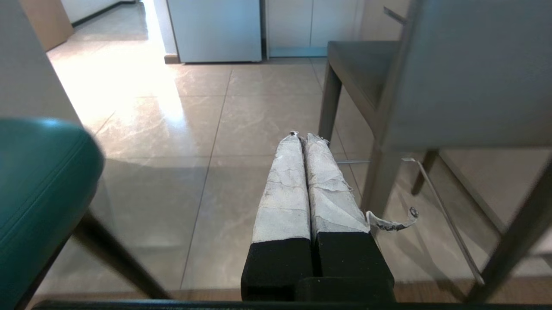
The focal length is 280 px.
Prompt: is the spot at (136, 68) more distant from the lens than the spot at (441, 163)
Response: Yes.

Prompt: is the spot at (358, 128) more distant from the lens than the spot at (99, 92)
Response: No.

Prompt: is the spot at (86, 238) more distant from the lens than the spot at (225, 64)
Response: No.

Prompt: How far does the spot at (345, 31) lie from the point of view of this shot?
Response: 213 cm.

